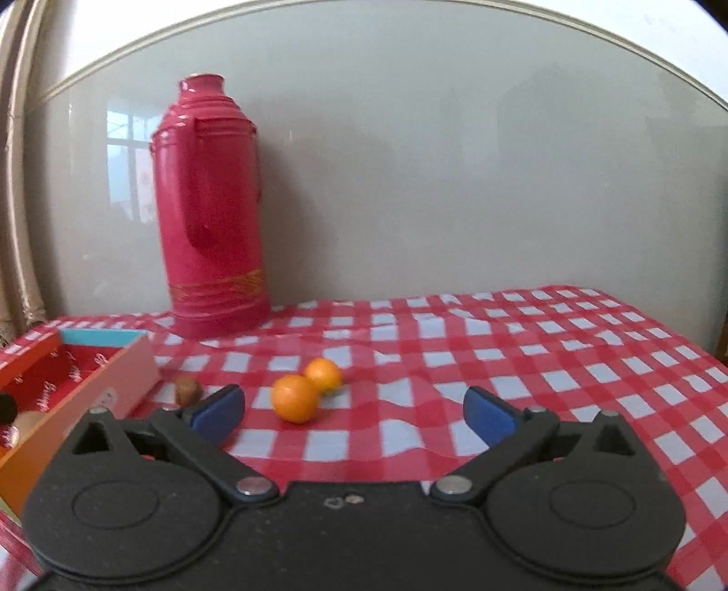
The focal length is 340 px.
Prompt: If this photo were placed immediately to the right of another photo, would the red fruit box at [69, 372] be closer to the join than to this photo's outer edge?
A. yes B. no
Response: A

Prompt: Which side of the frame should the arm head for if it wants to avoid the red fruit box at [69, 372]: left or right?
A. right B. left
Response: A

